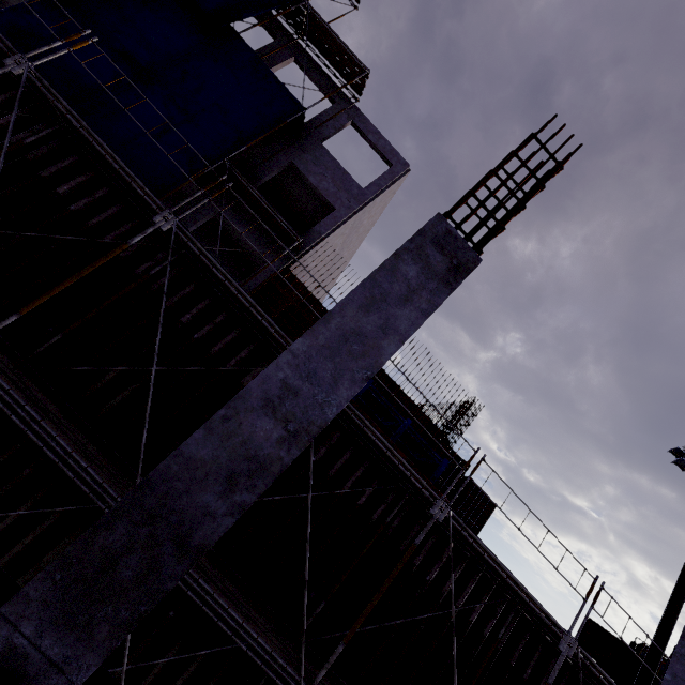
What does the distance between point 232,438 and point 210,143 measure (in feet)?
44.1

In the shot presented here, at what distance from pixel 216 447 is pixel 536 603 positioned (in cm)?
841

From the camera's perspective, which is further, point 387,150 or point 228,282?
point 387,150

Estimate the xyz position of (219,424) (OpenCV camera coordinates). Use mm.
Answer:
(-823, 550, 2299)

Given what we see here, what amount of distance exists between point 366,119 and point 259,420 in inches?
723

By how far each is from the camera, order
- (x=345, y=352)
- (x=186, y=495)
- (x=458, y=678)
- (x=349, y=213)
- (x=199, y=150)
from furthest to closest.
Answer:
(x=349, y=213), (x=199, y=150), (x=458, y=678), (x=345, y=352), (x=186, y=495)

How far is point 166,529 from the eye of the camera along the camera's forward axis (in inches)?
82.9

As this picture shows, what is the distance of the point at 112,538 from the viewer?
2.03m

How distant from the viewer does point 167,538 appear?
2098 millimetres

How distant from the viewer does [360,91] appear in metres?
16.2

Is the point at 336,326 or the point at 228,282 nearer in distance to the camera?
the point at 336,326

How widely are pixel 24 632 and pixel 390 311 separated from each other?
2935 millimetres

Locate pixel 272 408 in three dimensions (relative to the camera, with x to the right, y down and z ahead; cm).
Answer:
(-49, 46, 241)

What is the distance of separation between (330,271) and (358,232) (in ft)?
14.7

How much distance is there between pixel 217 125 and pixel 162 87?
89.2 inches

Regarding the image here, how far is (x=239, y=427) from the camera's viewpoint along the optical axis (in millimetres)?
2326

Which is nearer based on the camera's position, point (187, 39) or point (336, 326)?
point (336, 326)

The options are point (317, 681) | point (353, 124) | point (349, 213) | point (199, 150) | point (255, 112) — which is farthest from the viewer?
point (353, 124)

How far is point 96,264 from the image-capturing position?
20.4 feet

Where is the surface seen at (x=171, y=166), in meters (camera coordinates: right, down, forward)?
(-5.92, -6.10, 11.87)

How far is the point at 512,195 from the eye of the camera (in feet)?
11.4

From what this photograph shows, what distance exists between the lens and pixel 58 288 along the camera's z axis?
5.96 meters

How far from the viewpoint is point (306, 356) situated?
2543 millimetres
